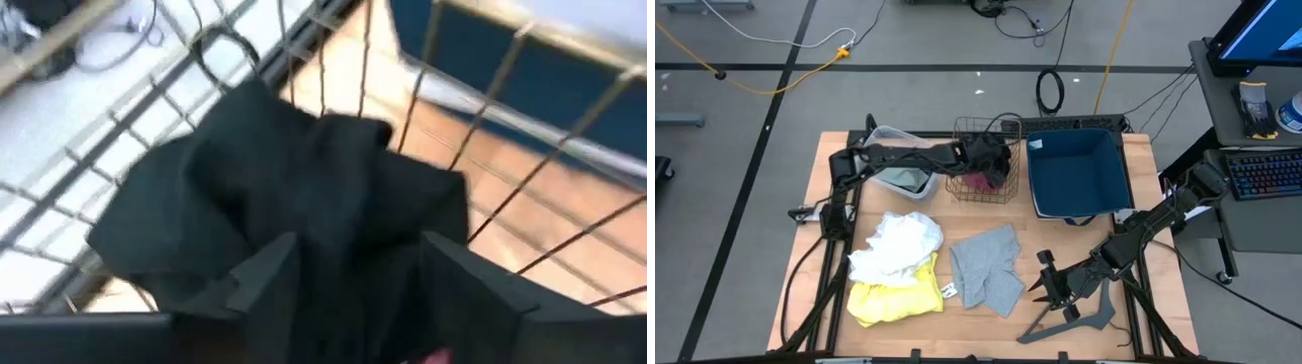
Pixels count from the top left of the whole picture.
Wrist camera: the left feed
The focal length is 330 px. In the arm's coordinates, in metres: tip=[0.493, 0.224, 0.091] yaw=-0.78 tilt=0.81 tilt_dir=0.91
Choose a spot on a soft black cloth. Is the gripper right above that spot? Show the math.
Soft black cloth: at (283, 192)
Spot straight below the gripper: (358, 248)
Offset right in the image ≈ -0.027 m
Offset up in the image ≈ 0.023 m
Image right, in the arm's axes = (cos(yaw), sin(yaw)) = (cos(-0.78), sin(-0.78)) = (0.711, -0.703)
Image up, in the arm's axes = (-sin(yaw), cos(yaw)) = (0.703, 0.711)
Move = offset right × image right + offset up × image up = -0.027 × (0.711, -0.703) + 0.023 × (0.703, 0.711) = (-0.003, 0.035) m
Target = tip + move = (0.493, 0.224) + (-0.003, 0.035) = (0.490, 0.259) m
Length of the move = √((-0.003)² + 0.035²) = 0.035 m
Lined up (within 0.02 m)? 0.035 ≥ 0.02, so no
